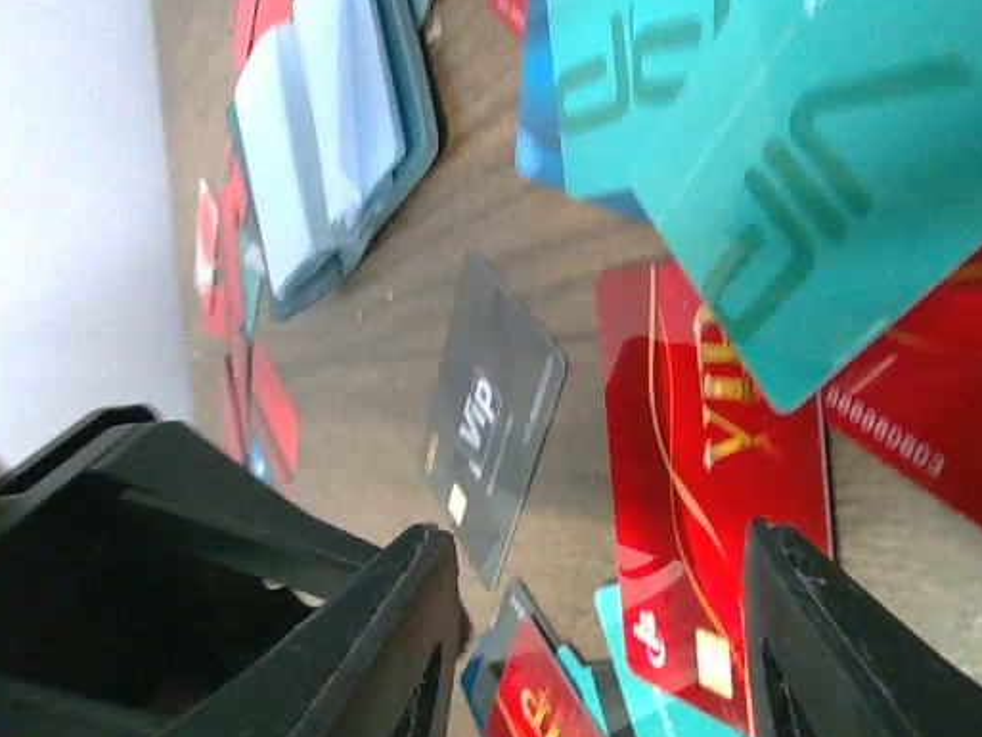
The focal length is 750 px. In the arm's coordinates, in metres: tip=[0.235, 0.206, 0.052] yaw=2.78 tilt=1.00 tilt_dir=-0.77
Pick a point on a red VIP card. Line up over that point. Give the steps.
Red VIP card: at (722, 492)
Where the gripper would land: (812, 503)
Error right in the picture ~ -0.019 m
Error up in the picture ~ -0.004 m
Picture right, in the arm's axes = (cos(yaw), sin(yaw)) = (cos(2.78), sin(2.78)) = (-0.935, 0.354)
Picture up, in the arm's axes = (-sin(yaw), cos(yaw)) = (-0.354, -0.935)
Move = error right * picture right + error up * picture up = -0.019 * (-0.935, 0.354) + (-0.004) * (-0.354, -0.935) = (0.019, -0.003) m
New position = tip + move = (0.235, 0.206) + (0.019, -0.003) = (0.254, 0.203) m
Length of the move = sqrt(0.019**2 + (-0.003)**2) = 0.019 m
Lined up before the move (within 0.02 m)? 0.019 < 0.02, so yes
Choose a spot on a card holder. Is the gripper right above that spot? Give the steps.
Card holder: at (334, 92)
Where the gripper would land: (812, 503)
Error right in the picture ~ -0.182 m
Error up in the picture ~ 0.088 m
Picture right, in the arm's axes = (cos(yaw), sin(yaw)) = (cos(2.78), sin(2.78)) = (-0.935, 0.354)
Picture up, in the arm's axes = (-sin(yaw), cos(yaw)) = (-0.354, -0.935)
Move = error right * picture right + error up * picture up = -0.182 * (-0.935, 0.354) + 0.088 * (-0.354, -0.935) = (0.139, -0.147) m
New position = tip + move = (0.235, 0.206) + (0.139, -0.147) = (0.374, 0.059) m
Length of the move = sqrt(0.139**2 + (-0.147)**2) = 0.202 m
Lined up (within 0.02 m)? 0.202 >= 0.02, so no
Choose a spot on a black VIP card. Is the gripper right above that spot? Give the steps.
Black VIP card: at (492, 416)
Where the gripper would land: (812, 503)
Error right in the picture ~ -0.106 m
Error up in the picture ~ -0.008 m, ignoring height (the point only appears above the landing spot because of the viewpoint)
Picture right, in the arm's axes = (cos(yaw), sin(yaw)) = (cos(2.78), sin(2.78)) = (-0.935, 0.354)
Picture up, in the arm's axes = (-sin(yaw), cos(yaw)) = (-0.354, -0.935)
Move = error right * picture right + error up * picture up = -0.106 * (-0.935, 0.354) + (-0.008) * (-0.354, -0.935) = (0.102, -0.030) m
New position = tip + move = (0.235, 0.206) + (0.102, -0.030) = (0.337, 0.176) m
Length of the move = sqrt(0.102**2 + (-0.030)**2) = 0.106 m
Lined up (within 0.02 m)? 0.106 >= 0.02, so no
